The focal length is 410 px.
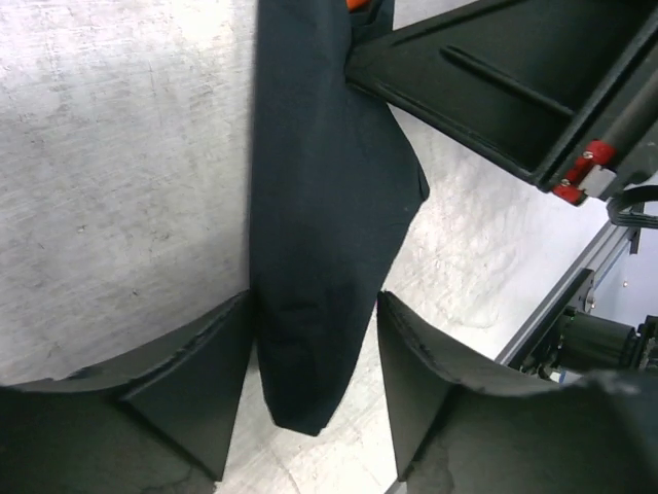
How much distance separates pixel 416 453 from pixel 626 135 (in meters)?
0.109

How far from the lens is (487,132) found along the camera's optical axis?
0.141 meters

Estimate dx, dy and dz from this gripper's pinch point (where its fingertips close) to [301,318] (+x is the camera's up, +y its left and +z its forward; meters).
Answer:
(-0.009, 0.005, 0.008)

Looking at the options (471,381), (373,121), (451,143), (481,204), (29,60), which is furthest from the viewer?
(481,204)

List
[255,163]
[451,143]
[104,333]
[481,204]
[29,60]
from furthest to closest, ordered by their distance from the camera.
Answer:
[481,204]
[451,143]
[255,163]
[104,333]
[29,60]

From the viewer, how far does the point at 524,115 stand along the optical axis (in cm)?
13.5

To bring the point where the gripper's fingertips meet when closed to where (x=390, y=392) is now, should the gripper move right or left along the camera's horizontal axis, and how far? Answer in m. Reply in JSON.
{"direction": "right", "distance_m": 0.024}

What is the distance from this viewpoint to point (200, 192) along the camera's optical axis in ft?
0.433

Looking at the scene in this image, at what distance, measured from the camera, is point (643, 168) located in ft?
0.382

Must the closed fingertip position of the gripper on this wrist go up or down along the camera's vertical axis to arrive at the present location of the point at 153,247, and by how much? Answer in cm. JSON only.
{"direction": "up", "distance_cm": 1.8}

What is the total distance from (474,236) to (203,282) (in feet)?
0.619

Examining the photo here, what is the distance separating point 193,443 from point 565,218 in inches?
15.60

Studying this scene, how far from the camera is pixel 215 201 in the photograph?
0.136 meters

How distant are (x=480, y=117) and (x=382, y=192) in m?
0.050

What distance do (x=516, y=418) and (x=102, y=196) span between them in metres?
0.113

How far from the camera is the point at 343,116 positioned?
15.6 centimetres

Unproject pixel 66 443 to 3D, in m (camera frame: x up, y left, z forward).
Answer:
(-0.024, 0.033, 0.051)

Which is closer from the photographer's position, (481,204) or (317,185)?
(317,185)

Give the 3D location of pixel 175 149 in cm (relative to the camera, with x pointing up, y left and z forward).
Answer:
(3.1, 4.7, 12.4)

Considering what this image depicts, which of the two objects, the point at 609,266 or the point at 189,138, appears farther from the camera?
the point at 609,266

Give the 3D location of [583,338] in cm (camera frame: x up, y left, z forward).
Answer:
(-8.2, -24.4, 38.0)

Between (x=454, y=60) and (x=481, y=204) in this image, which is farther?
(x=481, y=204)

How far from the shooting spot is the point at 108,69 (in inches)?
4.24

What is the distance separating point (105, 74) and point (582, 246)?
1.548 ft

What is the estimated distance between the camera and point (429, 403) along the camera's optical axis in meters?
0.076

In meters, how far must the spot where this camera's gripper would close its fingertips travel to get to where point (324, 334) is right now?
0.021

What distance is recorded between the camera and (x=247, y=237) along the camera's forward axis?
0.147 metres
